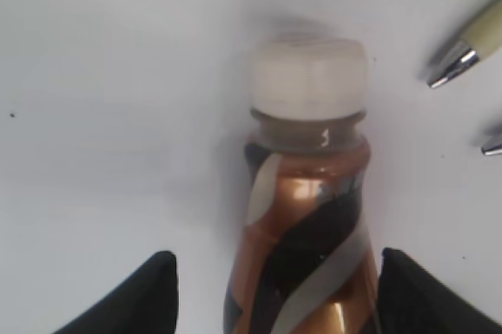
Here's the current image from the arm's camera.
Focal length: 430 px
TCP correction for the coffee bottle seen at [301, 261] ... 6 millimetres to the right, 4 millimetres up
